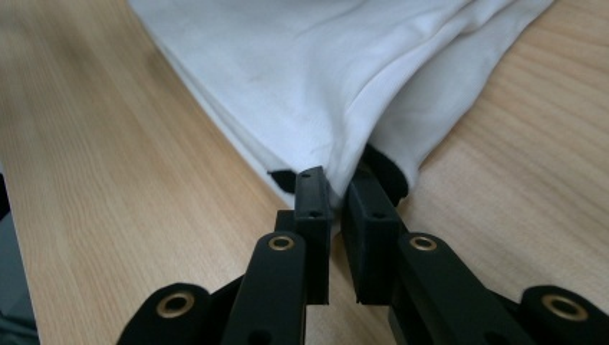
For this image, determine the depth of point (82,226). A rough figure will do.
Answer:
0.15 m
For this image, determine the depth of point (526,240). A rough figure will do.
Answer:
0.10 m
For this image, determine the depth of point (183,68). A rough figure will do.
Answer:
0.18 m
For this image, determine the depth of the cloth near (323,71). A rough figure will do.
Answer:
0.14 m
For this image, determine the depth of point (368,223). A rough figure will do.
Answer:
0.07 m
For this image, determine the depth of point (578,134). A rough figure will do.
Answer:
0.11 m
